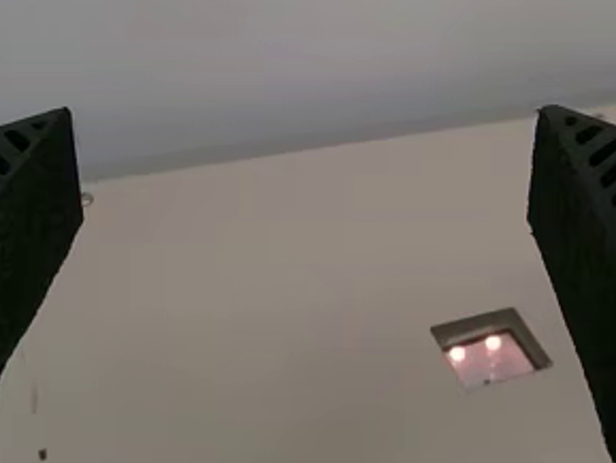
<question>Of the two, the spot at pixel column 457, row 180 and the spot at pixel column 269, row 295, which is closest to the camera? Answer in JSON.</question>
<answer>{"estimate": "spot at pixel column 269, row 295"}</answer>
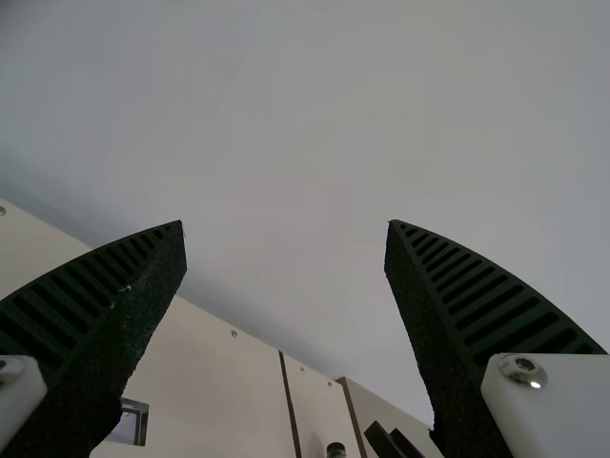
<question>Of the two, the spot at pixel column 72, row 181 and the spot at pixel column 544, row 381, which is closest to the camera? Answer in JSON.</question>
<answer>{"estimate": "spot at pixel column 544, row 381"}</answer>
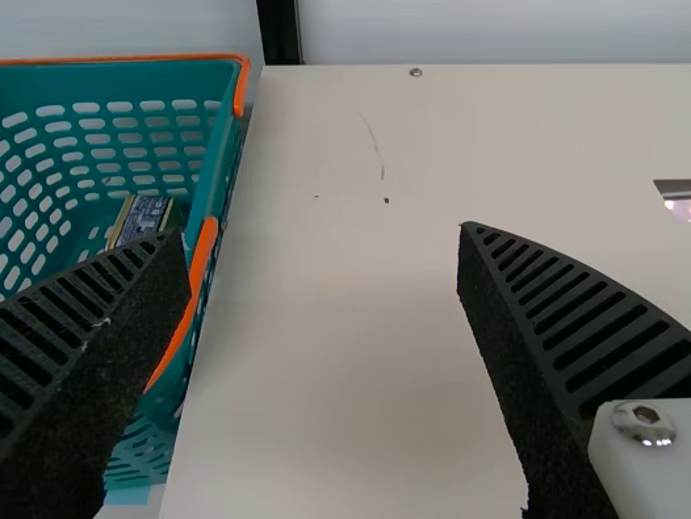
<question>Of the two, the spot at pixel column 572, row 108 and the spot at pixel column 142, row 363, which is closest to the camera? Answer in JSON.</question>
<answer>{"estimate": "spot at pixel column 142, row 363"}</answer>
